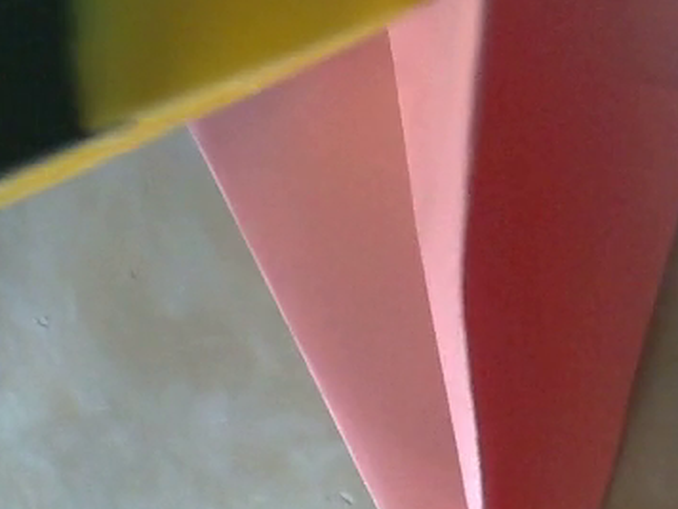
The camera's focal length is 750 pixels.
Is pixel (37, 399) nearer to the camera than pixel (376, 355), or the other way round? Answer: pixel (376, 355)
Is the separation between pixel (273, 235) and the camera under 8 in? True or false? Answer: True
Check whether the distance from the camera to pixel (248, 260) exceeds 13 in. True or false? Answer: False
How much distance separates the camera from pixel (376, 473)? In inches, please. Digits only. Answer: 4.7
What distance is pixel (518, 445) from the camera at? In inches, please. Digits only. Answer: 3.9
